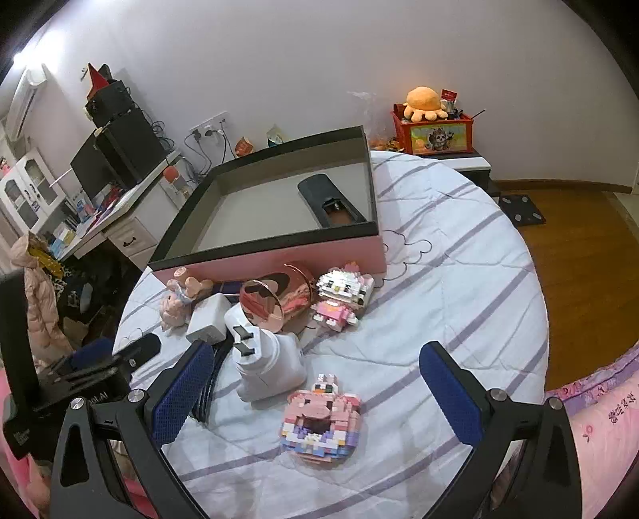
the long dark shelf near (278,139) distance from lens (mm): Not found.
orange plush pixel: (423,102)
the spot at pixel (502,238) ↔ the white plug adapter near (268,367) distance (mm): 247
pixel of the black remote: (330,200)
pink doll (x, y): (178,300)
